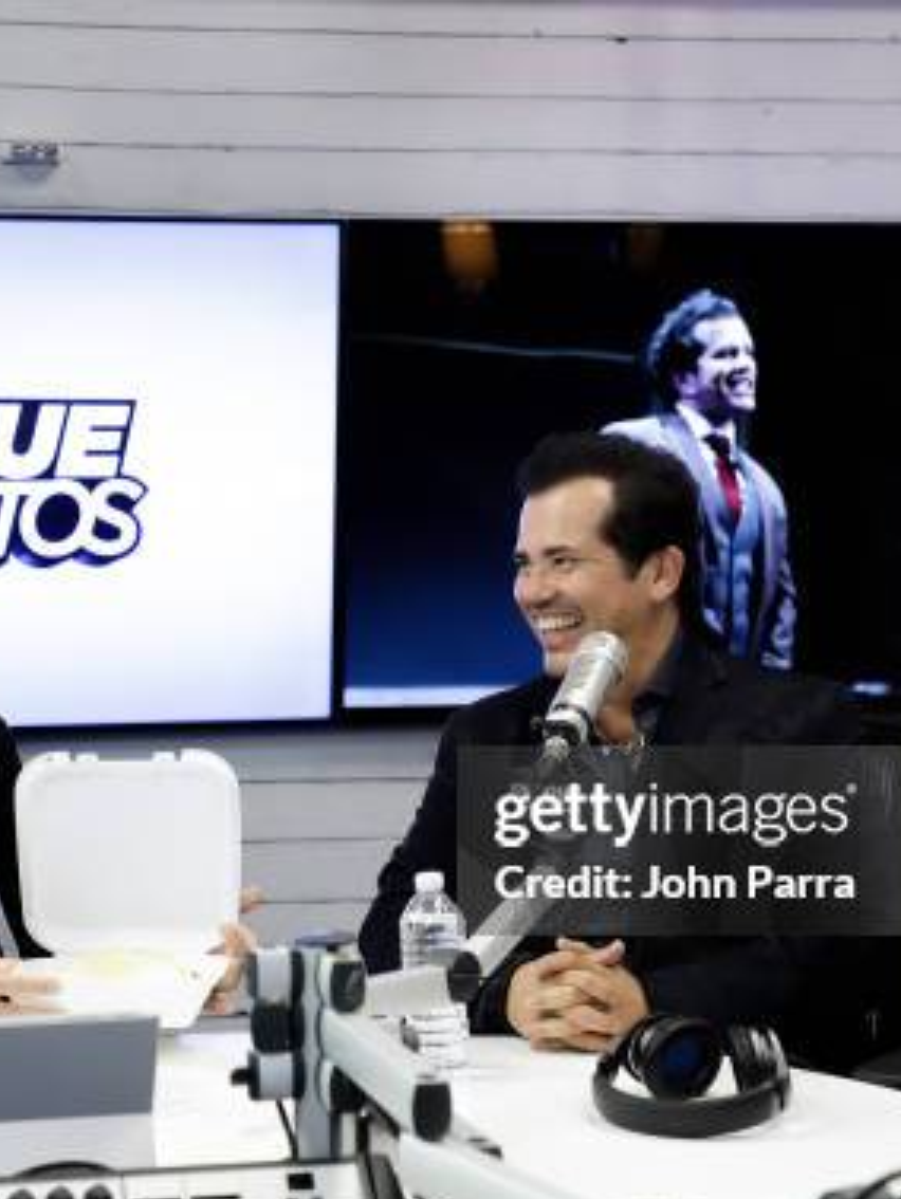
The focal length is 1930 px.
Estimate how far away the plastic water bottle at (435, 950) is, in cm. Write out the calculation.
Opposite edges: (433, 870), (435, 1061)
Physical span across the line of sight ≈ 27.5 cm
Span in the image = √((435 − 433)² + (1061 − 870)²) = 191 px
Depth = focal length × physical span ÷ span in the image = 1930 × 27.5 ÷ 191 = 277.9 cm
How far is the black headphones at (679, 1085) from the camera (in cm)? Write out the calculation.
Opposite edges: (591, 1079), (790, 1079)
Physical span across the line of sight ≈ 22.4 cm
Span in the image = 790 − 591 = 199 px
Depth = focal length × physical span ÷ span in the image = 1930 × 22.4 ÷ 199 = 217.2 cm
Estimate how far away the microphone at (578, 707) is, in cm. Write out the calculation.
Opposite edges: (611, 632), (548, 766)
Physical span across the line of sight ≈ 16.6 cm
Span in the image = √((611 − 548)² + (766 − 632)²) = 148 px
Depth = focal length × physical span ÷ span in the image = 1930 × 16.6 ÷ 148 = 216.5 cm
